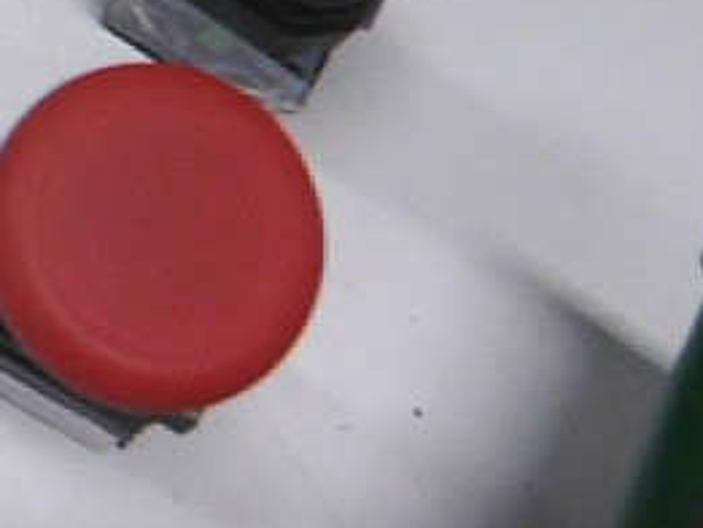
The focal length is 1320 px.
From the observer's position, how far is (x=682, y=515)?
170mm

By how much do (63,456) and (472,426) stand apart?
73mm

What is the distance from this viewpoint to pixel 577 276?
24.9cm

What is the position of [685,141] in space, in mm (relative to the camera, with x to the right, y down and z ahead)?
(66, -24, 265)

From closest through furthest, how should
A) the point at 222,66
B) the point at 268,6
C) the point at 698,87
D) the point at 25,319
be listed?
1. the point at 25,319
2. the point at 268,6
3. the point at 222,66
4. the point at 698,87

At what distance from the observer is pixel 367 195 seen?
0.236 m

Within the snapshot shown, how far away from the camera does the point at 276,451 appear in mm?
220

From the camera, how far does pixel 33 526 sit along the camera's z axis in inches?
8.00

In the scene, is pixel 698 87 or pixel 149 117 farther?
pixel 698 87

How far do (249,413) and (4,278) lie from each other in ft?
0.292

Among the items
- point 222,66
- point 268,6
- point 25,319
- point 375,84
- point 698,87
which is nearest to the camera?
point 25,319

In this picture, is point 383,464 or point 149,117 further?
point 383,464

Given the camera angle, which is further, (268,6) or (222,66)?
(222,66)

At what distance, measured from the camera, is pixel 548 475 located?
0.239 metres

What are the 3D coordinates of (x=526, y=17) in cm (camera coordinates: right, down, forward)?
(3.4, -4.8, 25.6)

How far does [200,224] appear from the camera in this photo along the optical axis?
0.471ft

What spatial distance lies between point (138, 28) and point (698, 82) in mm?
117

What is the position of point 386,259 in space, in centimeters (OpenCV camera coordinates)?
(0.6, -0.1, 23.5)

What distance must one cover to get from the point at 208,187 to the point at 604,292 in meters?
0.125

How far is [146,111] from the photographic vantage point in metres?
0.143

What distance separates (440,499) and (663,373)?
53mm

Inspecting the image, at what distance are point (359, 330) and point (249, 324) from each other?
0.088 meters

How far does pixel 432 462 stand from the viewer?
231 millimetres
